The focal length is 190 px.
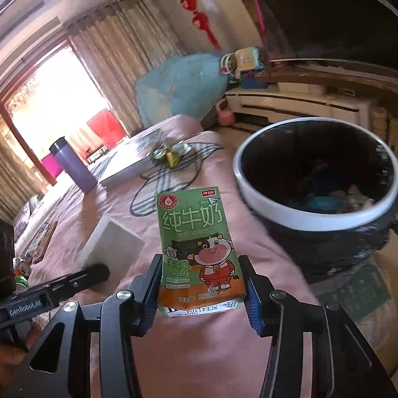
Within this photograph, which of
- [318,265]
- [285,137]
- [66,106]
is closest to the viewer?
[318,265]

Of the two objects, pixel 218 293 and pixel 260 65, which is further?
pixel 260 65

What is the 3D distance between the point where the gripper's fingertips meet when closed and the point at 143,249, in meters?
0.128

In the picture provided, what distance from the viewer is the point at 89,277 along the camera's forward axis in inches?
5.68

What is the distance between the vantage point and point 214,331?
0.121 metres

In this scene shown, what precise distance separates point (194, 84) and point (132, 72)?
105.5 centimetres

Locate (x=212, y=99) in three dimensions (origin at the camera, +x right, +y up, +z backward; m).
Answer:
(0.112, 0.867, -1.482)

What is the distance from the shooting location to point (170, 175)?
33.5 cm

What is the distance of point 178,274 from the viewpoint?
97 millimetres

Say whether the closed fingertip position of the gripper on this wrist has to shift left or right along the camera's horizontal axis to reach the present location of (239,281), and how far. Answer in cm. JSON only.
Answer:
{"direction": "right", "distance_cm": 2.0}

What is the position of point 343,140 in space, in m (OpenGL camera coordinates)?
(0.211, 0.090, -0.209)

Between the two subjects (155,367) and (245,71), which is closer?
(155,367)

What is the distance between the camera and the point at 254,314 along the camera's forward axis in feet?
0.233

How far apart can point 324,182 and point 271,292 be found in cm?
24.7

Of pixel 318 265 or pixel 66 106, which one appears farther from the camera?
pixel 66 106

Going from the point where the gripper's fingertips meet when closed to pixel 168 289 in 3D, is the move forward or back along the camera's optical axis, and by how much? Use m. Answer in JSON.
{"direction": "back", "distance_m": 0.036}

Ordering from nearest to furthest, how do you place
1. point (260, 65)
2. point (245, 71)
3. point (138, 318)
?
point (138, 318) < point (260, 65) < point (245, 71)

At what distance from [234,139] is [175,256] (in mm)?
1417

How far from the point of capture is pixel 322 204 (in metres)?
0.228

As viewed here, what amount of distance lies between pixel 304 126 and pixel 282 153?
0.058m

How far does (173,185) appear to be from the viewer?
1.009ft

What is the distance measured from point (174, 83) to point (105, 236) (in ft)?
5.843

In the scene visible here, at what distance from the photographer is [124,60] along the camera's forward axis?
68.55 inches

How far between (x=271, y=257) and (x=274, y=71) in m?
1.263

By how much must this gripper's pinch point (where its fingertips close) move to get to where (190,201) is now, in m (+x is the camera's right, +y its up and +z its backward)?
(-0.007, 0.042, -0.007)

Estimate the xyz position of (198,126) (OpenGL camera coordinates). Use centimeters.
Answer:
(-0.3, 24.6, -61.1)

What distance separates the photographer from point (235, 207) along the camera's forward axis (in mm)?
199
